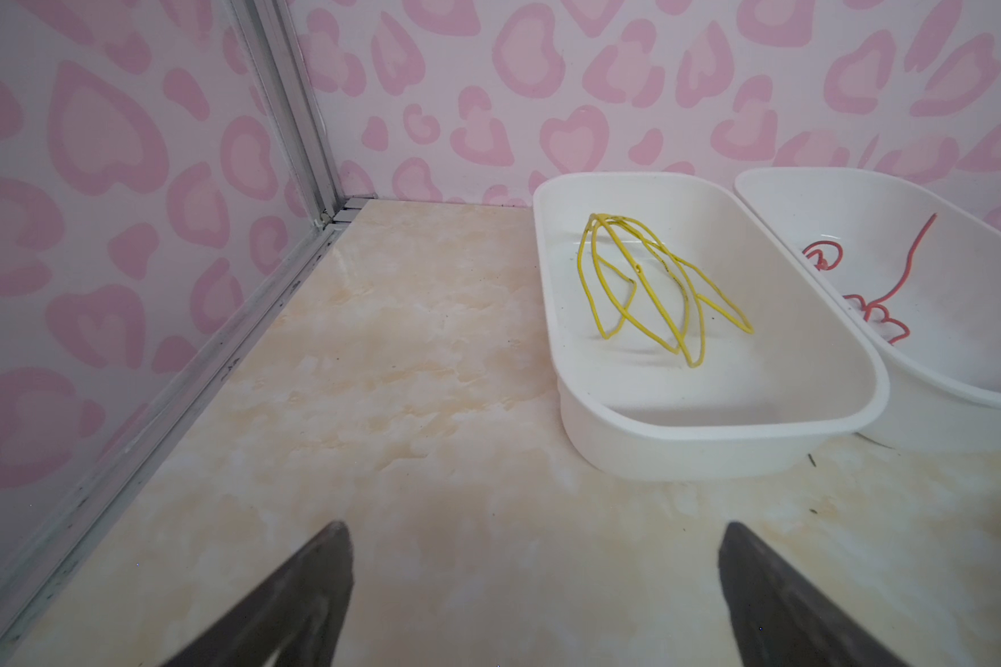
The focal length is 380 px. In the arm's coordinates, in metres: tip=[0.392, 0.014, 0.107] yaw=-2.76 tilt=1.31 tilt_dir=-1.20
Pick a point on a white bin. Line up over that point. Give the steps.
White bin: at (786, 386)
Where the gripper would land: (522, 647)
Offset right in the picture ≈ 0.159 m
Offset up in the picture ≈ 0.112 m
Picture right, in the arm's axes = (cos(yaw), sin(yaw)) = (cos(-2.76), sin(-2.76)) = (-0.928, -0.372)
Picture up, in the arm's axes = (-sin(yaw), cos(yaw)) = (0.372, -0.928)
Move = offset right · picture right + offset up · picture up = 0.159 · (-0.928, -0.372) + 0.112 · (0.372, -0.928) = (-0.106, -0.163) m
Target = tip + move = (0.392, 0.014) + (-0.106, -0.163) = (0.286, -0.149) m
Distance to move = √((-0.106)² + (-0.163)²) = 0.194 m
Already lined up (within 0.02 m)? 0.194 ≥ 0.02, so no
